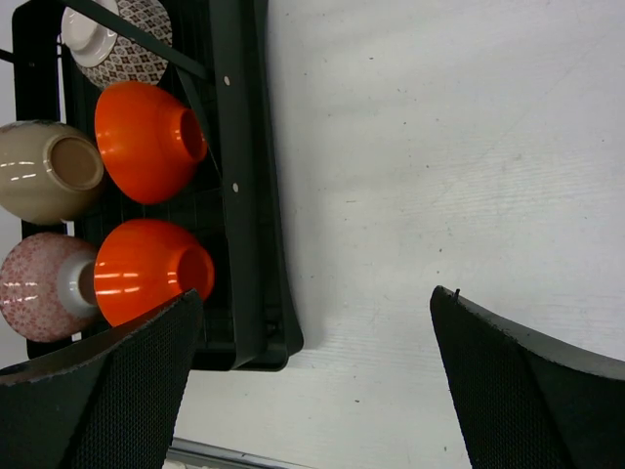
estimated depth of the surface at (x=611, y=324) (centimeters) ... 28.8
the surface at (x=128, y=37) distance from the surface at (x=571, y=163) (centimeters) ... 32.7
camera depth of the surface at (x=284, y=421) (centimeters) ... 40.7
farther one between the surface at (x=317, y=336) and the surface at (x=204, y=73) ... surface at (x=317, y=336)
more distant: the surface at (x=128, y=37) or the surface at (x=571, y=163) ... surface at (x=571, y=163)
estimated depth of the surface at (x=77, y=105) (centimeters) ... 46.5
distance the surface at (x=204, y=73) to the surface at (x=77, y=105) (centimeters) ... 26.3
